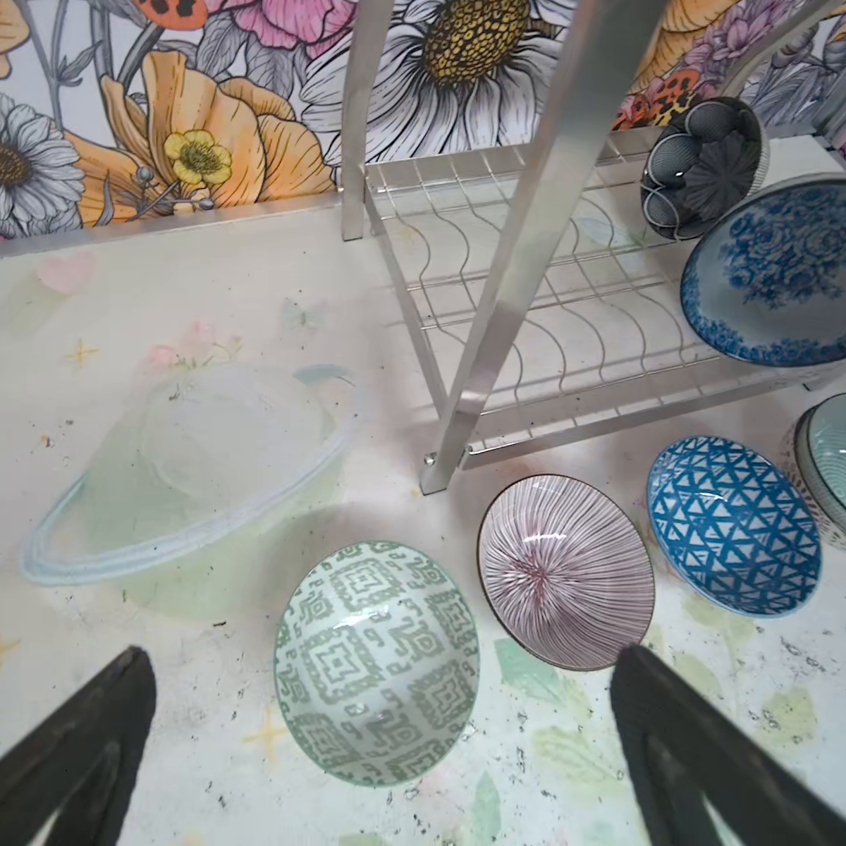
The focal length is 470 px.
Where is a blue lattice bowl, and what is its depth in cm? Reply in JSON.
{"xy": [734, 524], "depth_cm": 36.0}
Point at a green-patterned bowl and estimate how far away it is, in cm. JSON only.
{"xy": [377, 639], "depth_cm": 32.1}
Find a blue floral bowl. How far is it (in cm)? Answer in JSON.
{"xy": [786, 274], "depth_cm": 30.9}
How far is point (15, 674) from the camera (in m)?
0.30
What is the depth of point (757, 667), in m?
0.33
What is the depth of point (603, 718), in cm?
31.5
